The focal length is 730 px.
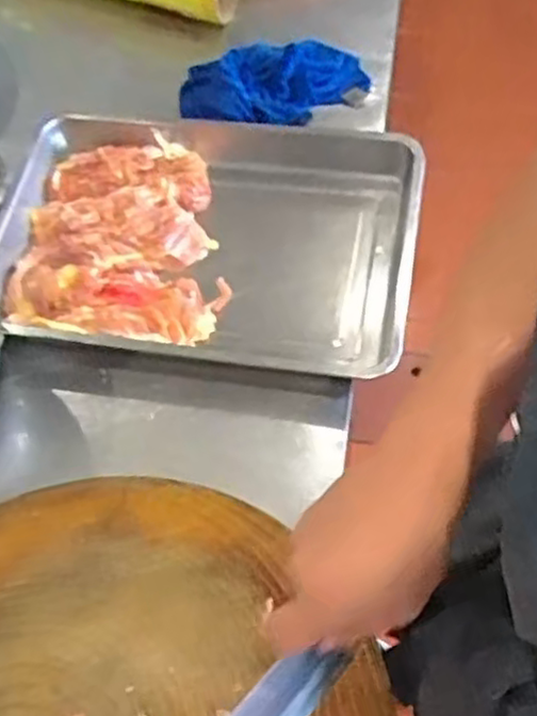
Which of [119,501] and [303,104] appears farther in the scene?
[303,104]

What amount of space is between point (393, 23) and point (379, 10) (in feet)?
0.164

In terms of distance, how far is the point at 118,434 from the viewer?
0.823 m

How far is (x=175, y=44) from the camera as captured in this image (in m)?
1.216

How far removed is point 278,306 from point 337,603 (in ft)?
1.808

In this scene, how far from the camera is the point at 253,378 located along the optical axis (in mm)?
835

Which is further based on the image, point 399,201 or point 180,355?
point 399,201

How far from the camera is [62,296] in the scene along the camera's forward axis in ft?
2.931

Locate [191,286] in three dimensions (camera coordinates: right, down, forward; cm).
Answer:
(-8.8, -7.8, 90.9)

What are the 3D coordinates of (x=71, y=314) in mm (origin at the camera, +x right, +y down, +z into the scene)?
(-217, -42, 871)

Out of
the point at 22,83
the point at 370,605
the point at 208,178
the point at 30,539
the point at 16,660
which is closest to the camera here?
the point at 370,605

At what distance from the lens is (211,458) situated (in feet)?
2.632

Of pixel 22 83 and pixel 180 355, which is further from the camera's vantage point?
pixel 22 83

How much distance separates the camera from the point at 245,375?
0.837m

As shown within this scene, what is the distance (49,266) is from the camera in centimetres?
93.2

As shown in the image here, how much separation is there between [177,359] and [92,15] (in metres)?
0.602

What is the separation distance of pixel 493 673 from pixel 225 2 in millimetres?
1060

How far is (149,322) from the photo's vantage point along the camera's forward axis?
872 millimetres

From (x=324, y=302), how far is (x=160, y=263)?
0.201 metres

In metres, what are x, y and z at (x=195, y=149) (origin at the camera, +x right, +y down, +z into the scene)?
(-0.087, -0.250, 0.996)

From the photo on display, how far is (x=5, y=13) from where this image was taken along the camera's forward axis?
1237mm

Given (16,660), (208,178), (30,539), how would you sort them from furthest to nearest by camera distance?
(208,178) → (30,539) → (16,660)

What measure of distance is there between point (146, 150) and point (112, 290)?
207 mm
